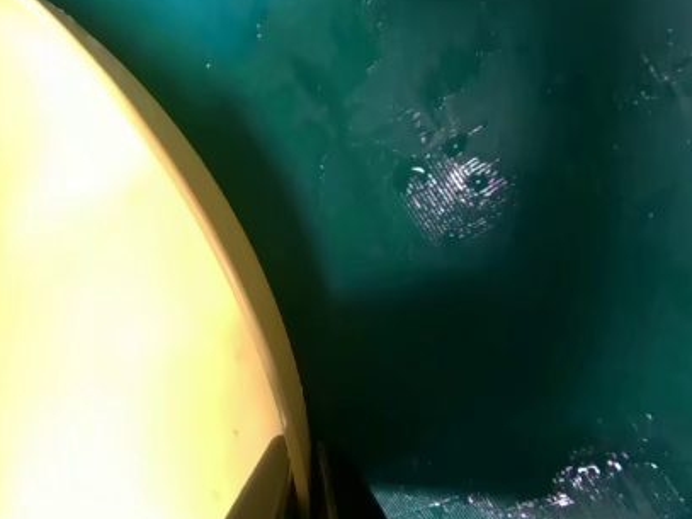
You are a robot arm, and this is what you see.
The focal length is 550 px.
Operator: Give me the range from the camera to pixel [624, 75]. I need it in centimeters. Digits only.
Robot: 6.8
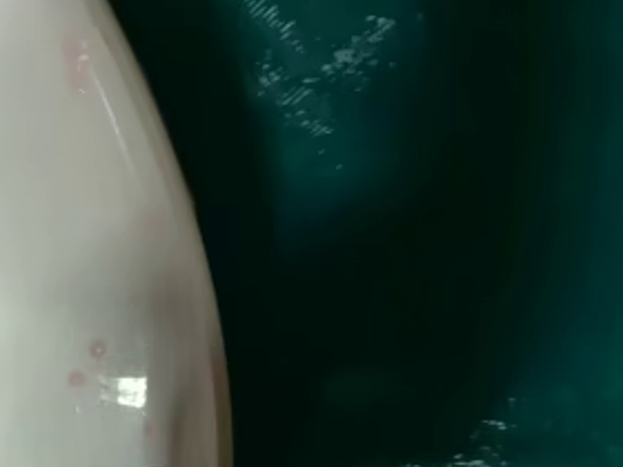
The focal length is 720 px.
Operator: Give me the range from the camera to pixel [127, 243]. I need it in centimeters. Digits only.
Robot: 9.1
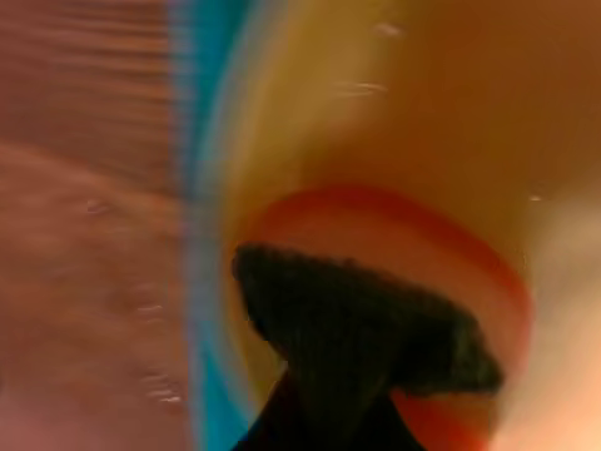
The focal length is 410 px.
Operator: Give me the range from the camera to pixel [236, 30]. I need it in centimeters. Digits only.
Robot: 7.5
